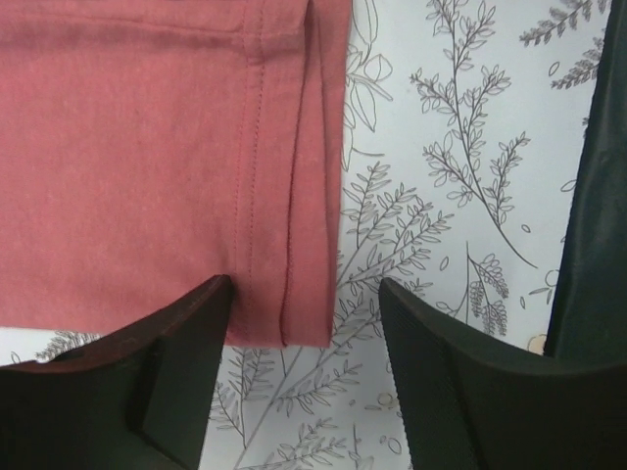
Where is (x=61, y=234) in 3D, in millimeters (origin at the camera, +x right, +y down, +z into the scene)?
(-97, -2, 151)

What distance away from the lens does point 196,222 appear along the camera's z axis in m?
0.15

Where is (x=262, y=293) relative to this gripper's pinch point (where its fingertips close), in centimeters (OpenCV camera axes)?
(-1.6, 0.3, 0.1)

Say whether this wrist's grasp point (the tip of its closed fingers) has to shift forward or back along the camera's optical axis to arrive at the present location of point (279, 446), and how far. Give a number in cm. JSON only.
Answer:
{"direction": "forward", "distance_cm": 1.9}

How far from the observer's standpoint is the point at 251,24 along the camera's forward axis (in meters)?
0.13

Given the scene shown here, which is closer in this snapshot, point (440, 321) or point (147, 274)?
point (440, 321)

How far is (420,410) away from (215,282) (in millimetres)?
79

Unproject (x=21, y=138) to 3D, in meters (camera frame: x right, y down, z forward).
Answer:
(-0.108, -0.038, 0.144)

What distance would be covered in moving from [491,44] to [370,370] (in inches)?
5.21

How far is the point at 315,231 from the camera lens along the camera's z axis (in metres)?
0.14

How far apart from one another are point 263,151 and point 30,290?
0.367ft

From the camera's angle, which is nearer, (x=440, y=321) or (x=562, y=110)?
(x=440, y=321)

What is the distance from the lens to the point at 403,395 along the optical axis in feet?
0.36

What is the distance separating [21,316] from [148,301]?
55 mm

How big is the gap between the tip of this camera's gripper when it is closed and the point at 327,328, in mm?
21

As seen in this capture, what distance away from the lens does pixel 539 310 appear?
0.15 meters

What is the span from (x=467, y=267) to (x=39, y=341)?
0.18m

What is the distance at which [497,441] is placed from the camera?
0.198 feet

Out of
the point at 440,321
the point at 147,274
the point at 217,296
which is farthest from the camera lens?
the point at 147,274

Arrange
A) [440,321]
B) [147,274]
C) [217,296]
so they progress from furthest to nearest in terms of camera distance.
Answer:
[147,274] → [217,296] → [440,321]

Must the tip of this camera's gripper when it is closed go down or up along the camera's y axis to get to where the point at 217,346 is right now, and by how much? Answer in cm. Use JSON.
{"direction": "down", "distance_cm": 1.9}

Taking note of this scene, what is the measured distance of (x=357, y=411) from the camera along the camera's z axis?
0.16 m

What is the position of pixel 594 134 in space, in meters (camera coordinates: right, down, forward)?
(0.106, -0.038, 0.140)

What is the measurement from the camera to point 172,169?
0.15m

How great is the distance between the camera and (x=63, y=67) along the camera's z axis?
0.14m

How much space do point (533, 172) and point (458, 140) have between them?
3.1cm

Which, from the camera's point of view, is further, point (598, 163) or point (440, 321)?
point (598, 163)
